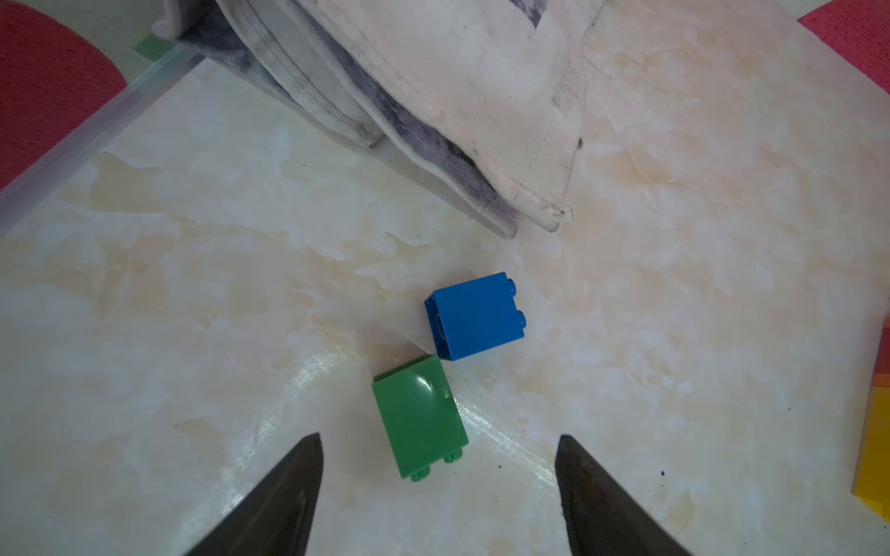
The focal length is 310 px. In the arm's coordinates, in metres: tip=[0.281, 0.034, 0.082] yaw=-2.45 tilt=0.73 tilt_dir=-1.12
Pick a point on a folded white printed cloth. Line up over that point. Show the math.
Folded white printed cloth: at (433, 95)
Spot straight below the gripper: (419, 419)
Offset right in the image ≈ 0.004 m
Offset up in the image ≈ 0.140 m
Image right, in the arm's axes = (cos(yaw), sin(yaw)) = (cos(-2.45), sin(-2.45)) = (-0.770, -0.638)
Image up, in the arm's axes = (-sin(yaw), cos(yaw)) = (0.638, -0.770)
Move = offset right · image right + offset up · image up = 0.004 · (-0.770, -0.638) + 0.140 · (0.638, -0.770) = (0.086, -0.110) m
New position = tip + move = (0.281, 0.034) + (0.086, -0.110) = (0.367, -0.076) m
Distance to move = √(0.086² + (-0.110)²) = 0.140 m
Lined up already (within 0.02 m)? 0.140 ≥ 0.02, so no
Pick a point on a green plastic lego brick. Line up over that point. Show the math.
Green plastic lego brick: at (420, 424)
Spot straight below the gripper: (419, 419)
Offset right in the image ≈ 0.001 m
Offset up in the image ≈ -0.002 m
Image right, in the arm's axes = (cos(yaw), sin(yaw)) = (cos(-2.45), sin(-2.45)) = (-0.770, -0.638)
Image up, in the arm's axes = (-sin(yaw), cos(yaw)) = (0.638, -0.770)
Move = offset right · image right + offset up · image up = 0.001 · (-0.770, -0.638) + (-0.002) · (0.638, -0.770) = (-0.002, 0.001) m
New position = tip + move = (0.281, 0.034) + (-0.002, 0.001) = (0.279, 0.035) m
Distance to move = √((-0.002)² + 0.001²) = 0.002 m
Lined up already (within 0.02 m)? 0.002 < 0.02, so yes
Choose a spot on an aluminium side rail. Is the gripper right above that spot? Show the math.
Aluminium side rail: at (95, 129)
Spot straight below the gripper: (419, 419)
Offset right in the image ≈ -0.171 m
Offset up in the image ≈ 0.137 m
Image right, in the arm's axes = (cos(yaw), sin(yaw)) = (cos(-2.45), sin(-2.45)) = (-0.770, -0.638)
Image up, in the arm's axes = (-sin(yaw), cos(yaw)) = (0.638, -0.770)
Move = offset right · image right + offset up · image up = -0.171 · (-0.770, -0.638) + 0.137 · (0.638, -0.770) = (0.219, 0.004) m
New position = tip + move = (0.281, 0.034) + (0.219, 0.004) = (0.500, 0.038) m
Distance to move = √(0.219² + 0.004²) = 0.219 m
Lined up (within 0.02 m)? 0.219 ≥ 0.02, so no
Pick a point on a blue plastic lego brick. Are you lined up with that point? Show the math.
Blue plastic lego brick: at (474, 323)
Spot straight below the gripper: (419, 419)
Offset right in the image ≈ 0.026 m
Offset up in the image ≈ 0.039 m
Image right, in the arm's axes = (cos(yaw), sin(yaw)) = (cos(-2.45), sin(-2.45)) = (-0.770, -0.638)
Image up, in the arm's axes = (-sin(yaw), cos(yaw)) = (0.638, -0.770)
Move = offset right · image right + offset up · image up = 0.026 · (-0.770, -0.638) + 0.039 · (0.638, -0.770) = (0.005, -0.047) m
New position = tip + move = (0.281, 0.034) + (0.005, -0.047) = (0.286, -0.013) m
Distance to move = √(0.005² + (-0.047)²) = 0.047 m
Lined up (within 0.02 m)? 0.047 ≥ 0.02, so no
